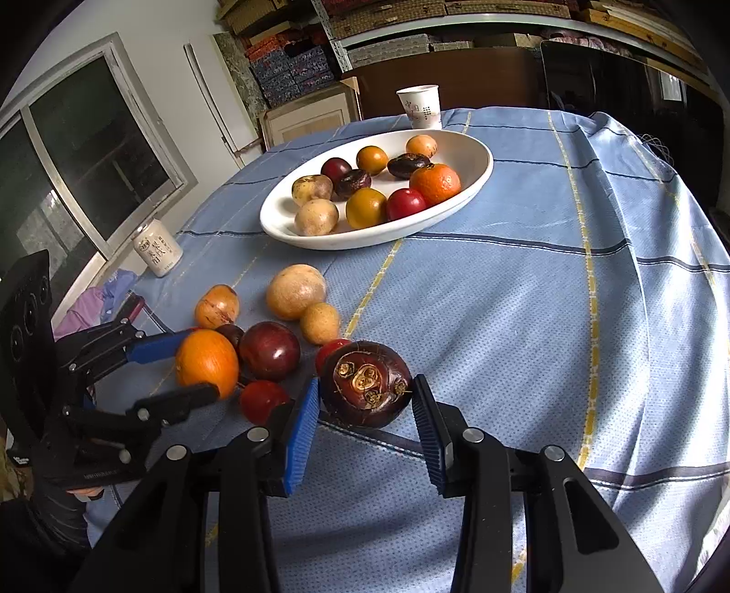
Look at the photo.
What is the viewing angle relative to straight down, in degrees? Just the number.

45

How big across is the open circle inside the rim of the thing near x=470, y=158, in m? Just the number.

0.248

